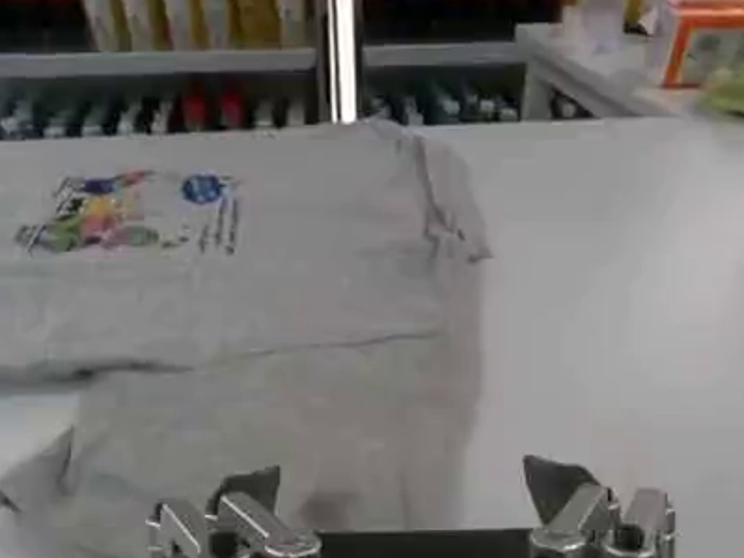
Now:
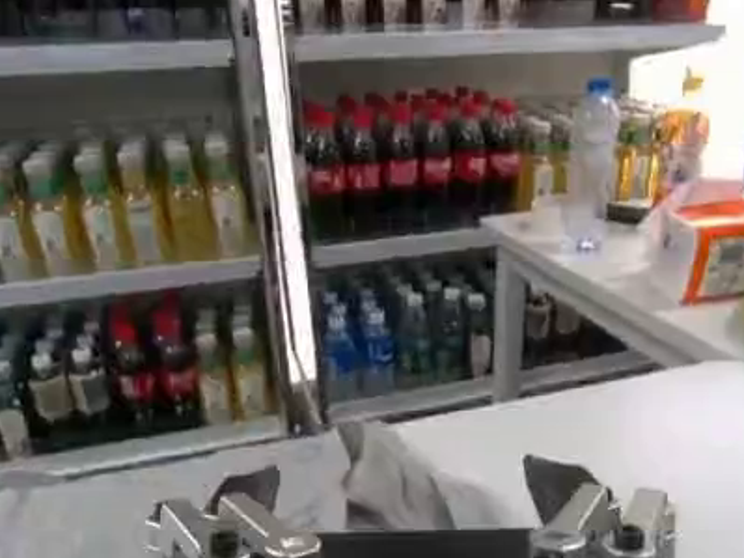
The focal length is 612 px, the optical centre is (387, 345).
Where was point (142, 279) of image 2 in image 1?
[212, 60]
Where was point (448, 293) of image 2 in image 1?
[483, 105]
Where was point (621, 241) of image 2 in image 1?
[631, 47]
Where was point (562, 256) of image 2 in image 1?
[578, 56]
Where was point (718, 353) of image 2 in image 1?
[669, 117]
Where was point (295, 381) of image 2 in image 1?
hidden
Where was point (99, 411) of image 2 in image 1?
hidden
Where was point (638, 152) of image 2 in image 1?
out of view
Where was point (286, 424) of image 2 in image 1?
hidden
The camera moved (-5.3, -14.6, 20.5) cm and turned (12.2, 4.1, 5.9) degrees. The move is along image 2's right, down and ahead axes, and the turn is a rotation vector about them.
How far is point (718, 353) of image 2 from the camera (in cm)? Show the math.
Match in image 1: (669, 117)
Lens distortion: small
Corrected for the turn = (669, 117) rotated by (-12.2, -4.1, -5.9) degrees = (587, 238)
Shift in x = 587 - 718 = -131 px
Pixels from centre = 587 - 387 = 200 px
Depth = (focal length * move right - pixels from centre * move ahead) / shift = (612 * (-5.3) - 200 * 20.5) / (-131) = (-3243.6 - 4100) / (-131) = -7343.6 / (-131) = 56.1 cm
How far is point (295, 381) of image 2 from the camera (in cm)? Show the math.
Match in image 1: hidden, so can't triangulate
Depth ≈ 112.0 cm
